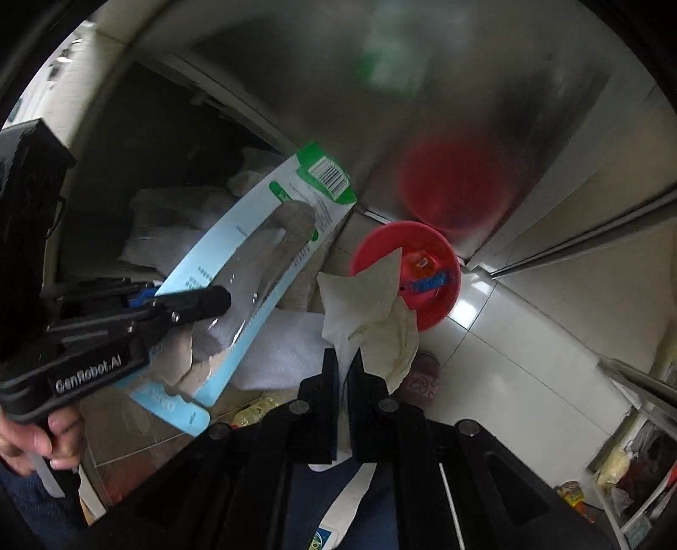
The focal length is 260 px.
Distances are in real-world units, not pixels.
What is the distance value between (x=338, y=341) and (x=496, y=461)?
84 mm

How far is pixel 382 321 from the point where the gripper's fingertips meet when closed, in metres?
0.03

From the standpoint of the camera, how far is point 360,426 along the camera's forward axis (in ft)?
0.24

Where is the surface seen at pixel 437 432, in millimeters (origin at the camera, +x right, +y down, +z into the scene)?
(31, 46, 68)

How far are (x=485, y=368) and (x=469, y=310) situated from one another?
0.596ft

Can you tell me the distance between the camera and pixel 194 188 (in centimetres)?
38.1

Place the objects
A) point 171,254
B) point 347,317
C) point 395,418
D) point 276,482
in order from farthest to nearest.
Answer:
point 171,254 → point 347,317 → point 395,418 → point 276,482

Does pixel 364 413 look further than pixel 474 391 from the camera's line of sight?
No

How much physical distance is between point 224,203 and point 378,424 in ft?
1.45

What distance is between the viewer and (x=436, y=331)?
67.1 centimetres

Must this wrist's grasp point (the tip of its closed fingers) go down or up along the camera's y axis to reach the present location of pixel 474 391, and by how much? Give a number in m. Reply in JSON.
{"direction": "down", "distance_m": 0.267}

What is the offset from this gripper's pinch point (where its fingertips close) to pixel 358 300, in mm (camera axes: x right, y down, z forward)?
(9, -30, 3)

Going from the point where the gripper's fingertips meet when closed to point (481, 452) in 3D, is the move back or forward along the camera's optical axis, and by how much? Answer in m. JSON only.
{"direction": "back", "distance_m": 0.077}

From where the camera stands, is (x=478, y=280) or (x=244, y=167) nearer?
(x=244, y=167)

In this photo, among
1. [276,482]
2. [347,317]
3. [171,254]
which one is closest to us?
[276,482]

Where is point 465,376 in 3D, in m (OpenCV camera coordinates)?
(0.364, 0.253, 0.640)

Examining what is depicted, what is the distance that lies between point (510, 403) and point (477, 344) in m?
0.23

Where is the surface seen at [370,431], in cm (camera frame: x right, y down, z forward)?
(1.0, 4.5, 7.1)

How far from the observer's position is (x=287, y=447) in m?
0.06

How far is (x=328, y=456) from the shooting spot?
64 millimetres

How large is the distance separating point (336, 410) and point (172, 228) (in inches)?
15.55

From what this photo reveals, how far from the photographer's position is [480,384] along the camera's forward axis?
62.4cm

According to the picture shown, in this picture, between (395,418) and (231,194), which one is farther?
(231,194)

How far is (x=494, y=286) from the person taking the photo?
61.1cm

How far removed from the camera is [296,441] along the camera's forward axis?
67mm

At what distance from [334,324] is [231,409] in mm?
817

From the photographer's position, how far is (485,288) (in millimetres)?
620
